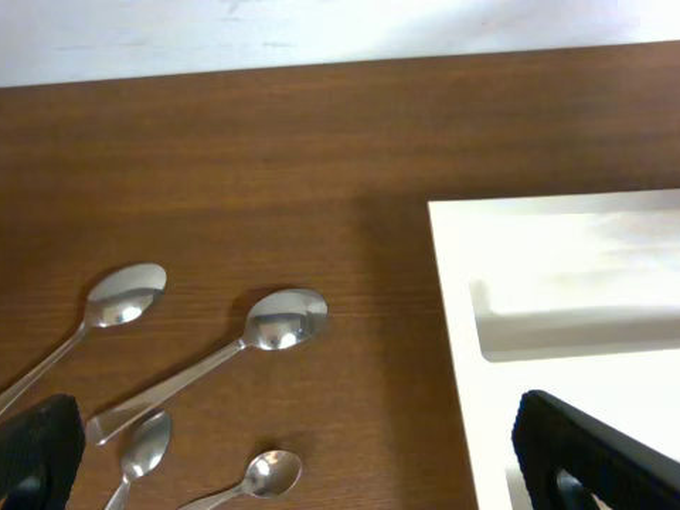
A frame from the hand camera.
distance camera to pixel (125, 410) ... 30.4 cm
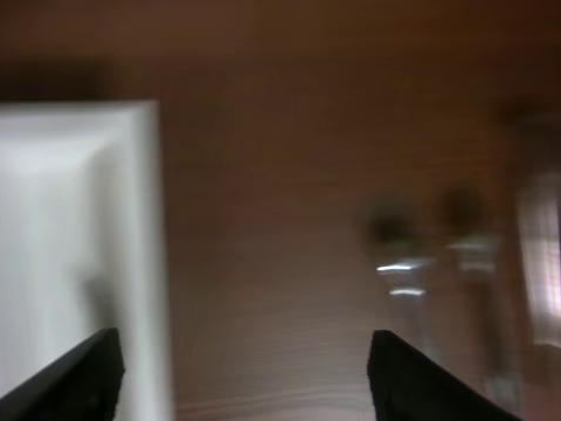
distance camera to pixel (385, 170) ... 29.2 cm
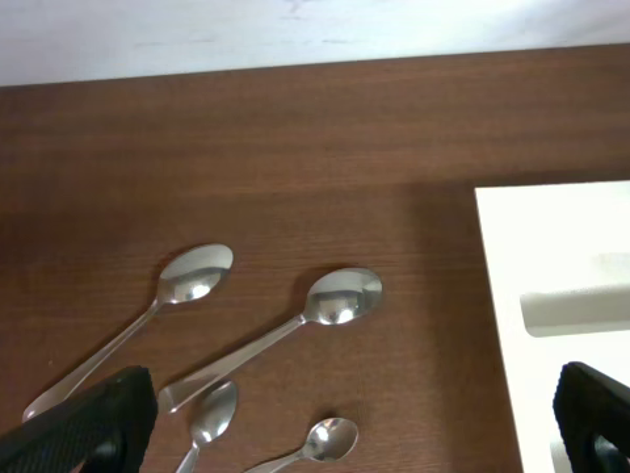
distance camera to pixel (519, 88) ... 40.9 cm
